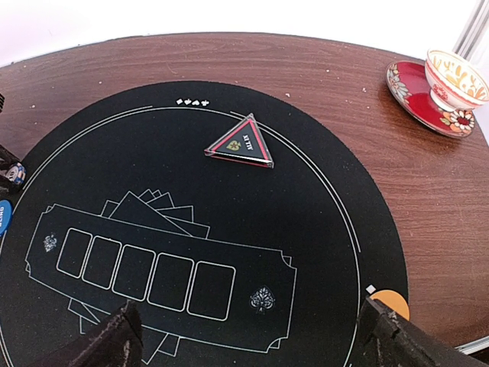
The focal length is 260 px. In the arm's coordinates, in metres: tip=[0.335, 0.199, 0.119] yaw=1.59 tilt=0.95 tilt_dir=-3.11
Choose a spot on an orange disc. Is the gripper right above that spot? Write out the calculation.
Orange disc: pixel (391, 298)
Going straight down, the gripper lands at: (254, 321)
Gap right in the image ~ 0.119 m
Gap up in the image ~ 0.007 m
Image right, in the arm's axes = (cos(yaw), sin(yaw)) = (cos(1.59), sin(1.59)) = (-0.019, 1.000)
Image up, in the arm's axes = (-sin(yaw), cos(yaw)) = (-1.000, -0.019)
Move = gap right * image right + gap up * image up = 0.119 * (-0.019, 1.000) + 0.007 * (-1.000, -0.019) = (-0.009, 0.119) m
Goal = tip + move = (0.335, 0.199) + (-0.009, 0.119) = (0.326, 0.318) m
Length of the move = sqrt((-0.009)**2 + 0.119**2) = 0.119 m
Lined up (within 0.02 m)? 0.119 >= 0.02, so no
